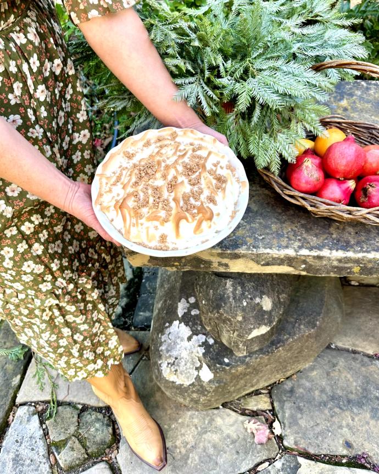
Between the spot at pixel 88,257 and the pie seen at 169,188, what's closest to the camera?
The pie seen at 169,188 is closest.

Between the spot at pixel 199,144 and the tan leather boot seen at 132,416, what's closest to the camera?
The spot at pixel 199,144 is closest.

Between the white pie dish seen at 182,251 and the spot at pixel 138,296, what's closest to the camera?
The white pie dish seen at 182,251 is closest.

